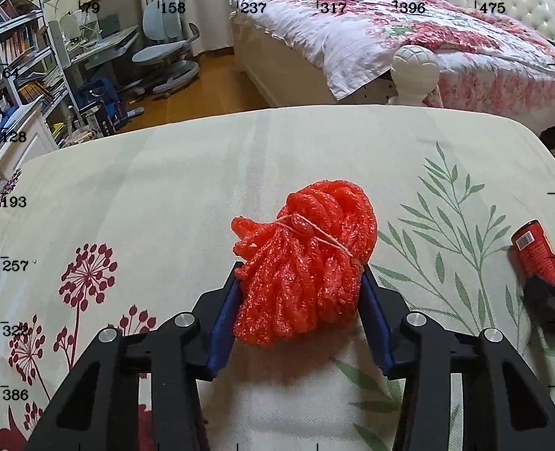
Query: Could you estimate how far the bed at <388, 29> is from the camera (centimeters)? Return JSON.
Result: {"estimate_cm": 42.2}
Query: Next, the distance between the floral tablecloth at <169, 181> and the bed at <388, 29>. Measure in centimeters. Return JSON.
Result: {"estimate_cm": 54.1}
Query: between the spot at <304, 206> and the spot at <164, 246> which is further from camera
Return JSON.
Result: {"estimate": "spot at <164, 246>"}
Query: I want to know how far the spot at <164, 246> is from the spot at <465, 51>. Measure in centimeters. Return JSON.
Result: {"estimate_cm": 72.7}
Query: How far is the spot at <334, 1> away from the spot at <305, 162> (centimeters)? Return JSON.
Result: {"estimate_cm": 101.1}
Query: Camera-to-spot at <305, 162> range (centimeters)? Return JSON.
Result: {"estimate_cm": 19.1}
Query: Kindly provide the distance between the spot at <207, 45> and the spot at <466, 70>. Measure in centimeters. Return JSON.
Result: {"estimate_cm": 250.5}
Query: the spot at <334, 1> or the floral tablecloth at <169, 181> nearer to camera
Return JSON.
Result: {"estimate": "floral tablecloth at <169, 181>"}
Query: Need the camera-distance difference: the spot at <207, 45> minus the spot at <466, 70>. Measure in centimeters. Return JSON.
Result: {"estimate_cm": 173.8}
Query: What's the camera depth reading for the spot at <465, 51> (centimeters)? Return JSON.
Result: {"estimate_cm": 43.0}
